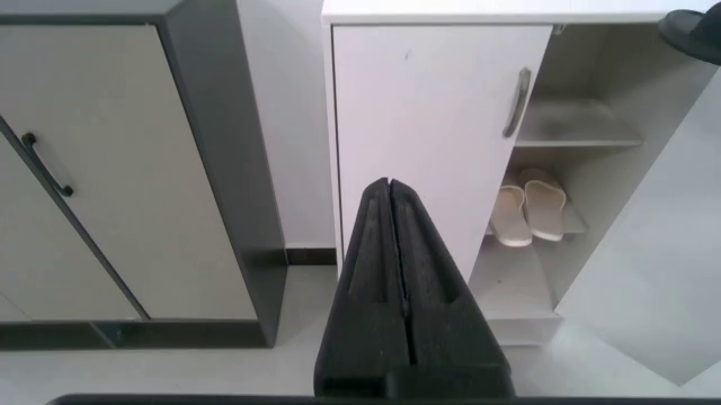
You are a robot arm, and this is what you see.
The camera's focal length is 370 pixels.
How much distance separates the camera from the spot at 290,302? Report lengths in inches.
43.0 in.
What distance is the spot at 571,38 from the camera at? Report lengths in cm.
72.2 cm.
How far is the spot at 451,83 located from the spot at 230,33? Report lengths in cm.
40.0 cm.
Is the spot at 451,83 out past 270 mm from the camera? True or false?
True.
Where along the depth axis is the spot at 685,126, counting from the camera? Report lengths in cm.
52.4 cm.
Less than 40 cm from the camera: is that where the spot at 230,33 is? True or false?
False.
